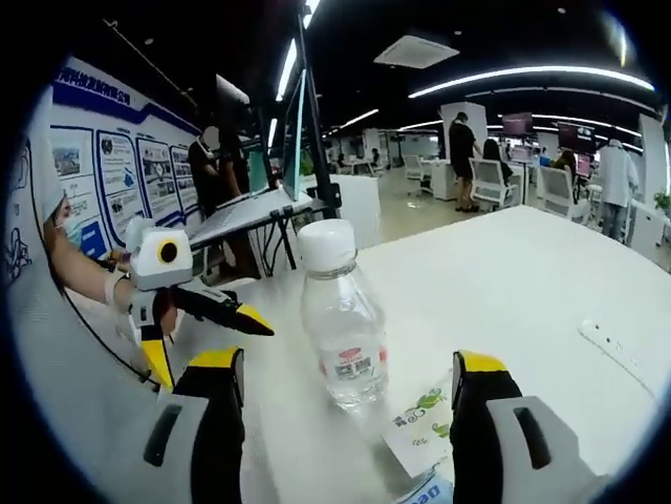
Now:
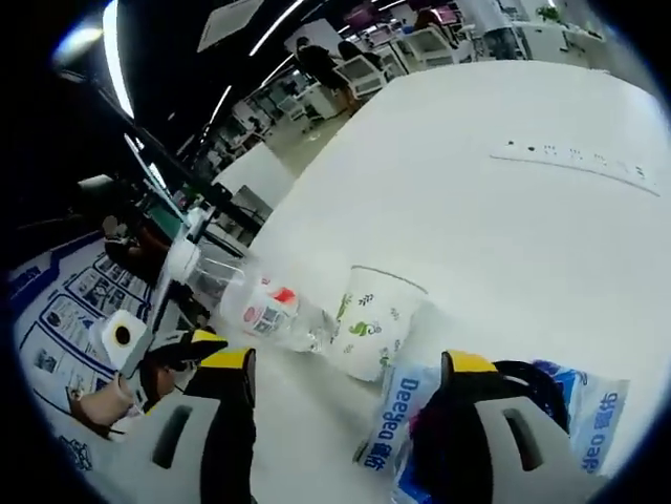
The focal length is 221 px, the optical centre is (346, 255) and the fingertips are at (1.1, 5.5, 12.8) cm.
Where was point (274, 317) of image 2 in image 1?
[363, 368]
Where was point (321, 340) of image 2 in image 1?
[363, 404]
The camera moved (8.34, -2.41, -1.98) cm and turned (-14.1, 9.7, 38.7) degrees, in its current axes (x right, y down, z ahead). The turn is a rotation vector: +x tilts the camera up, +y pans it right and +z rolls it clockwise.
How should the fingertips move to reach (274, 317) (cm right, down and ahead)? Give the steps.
Same point in image 1: (363, 368)
Lens distortion: too large to triangulate
Depth ~ 17.3 cm
Right of the camera ~ -6.0 cm
Down from the camera ~ 5.2 cm
Offset = (right, down, depth) - fingertips = (-6.0, 5.2, 17.3) - (1.1, 5.5, 12.8) = (-7.1, -0.3, 4.5) cm
Would closing now pinch that exact spot? no
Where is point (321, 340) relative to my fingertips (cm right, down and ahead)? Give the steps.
Same point in image 1: (363, 404)
Lens distortion: too large to triangulate
Depth ~ 22.2 cm
Right of the camera ~ -2.6 cm
Down from the camera ~ 9.0 cm
Offset = (right, down, depth) - fingertips = (-2.6, 9.0, 22.2) - (1.1, 5.5, 12.8) = (-3.7, 3.5, 9.4) cm
Would closing now pinch that exact spot? no
